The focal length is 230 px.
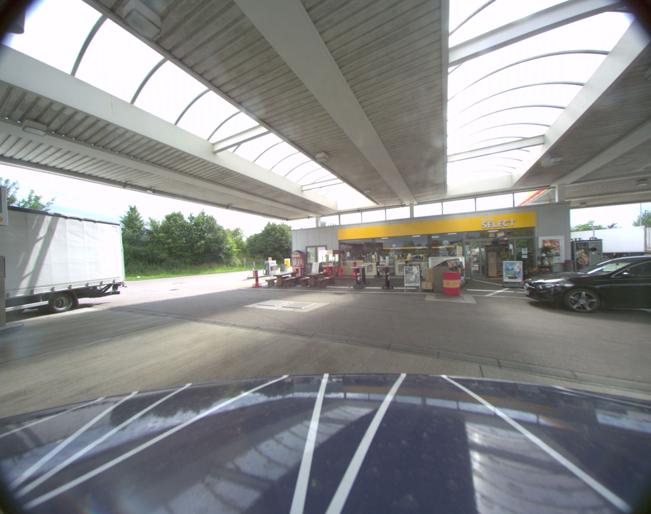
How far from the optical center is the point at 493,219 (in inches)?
505

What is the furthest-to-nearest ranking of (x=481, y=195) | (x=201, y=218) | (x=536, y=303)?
(x=201, y=218)
(x=481, y=195)
(x=536, y=303)

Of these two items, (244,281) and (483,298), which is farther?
(244,281)

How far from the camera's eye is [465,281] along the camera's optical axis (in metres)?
11.8

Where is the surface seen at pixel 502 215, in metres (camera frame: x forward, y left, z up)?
(12.66, -9.74, 2.41)

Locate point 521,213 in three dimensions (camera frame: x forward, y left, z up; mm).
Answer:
(12316, -10495, 2487)

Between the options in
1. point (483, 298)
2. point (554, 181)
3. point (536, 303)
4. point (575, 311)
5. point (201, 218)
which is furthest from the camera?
point (201, 218)

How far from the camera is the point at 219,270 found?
3116cm

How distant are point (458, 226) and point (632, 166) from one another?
655 centimetres

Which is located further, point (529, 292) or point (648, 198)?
point (648, 198)

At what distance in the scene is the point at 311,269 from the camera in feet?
59.9

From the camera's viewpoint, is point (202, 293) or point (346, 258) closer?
point (202, 293)

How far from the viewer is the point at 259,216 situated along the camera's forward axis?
17.1 m

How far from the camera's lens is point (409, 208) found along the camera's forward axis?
15.5m

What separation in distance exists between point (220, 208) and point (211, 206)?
641 mm

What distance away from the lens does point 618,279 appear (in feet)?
18.7

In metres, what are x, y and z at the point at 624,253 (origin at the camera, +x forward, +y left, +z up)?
(26.93, -35.11, 0.66)

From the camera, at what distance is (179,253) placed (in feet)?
94.1

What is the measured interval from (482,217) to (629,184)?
23.4 ft

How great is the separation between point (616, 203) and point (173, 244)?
4281 centimetres

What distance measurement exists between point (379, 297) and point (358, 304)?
154 cm

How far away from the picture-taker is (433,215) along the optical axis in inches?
575

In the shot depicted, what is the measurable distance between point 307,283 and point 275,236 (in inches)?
1163
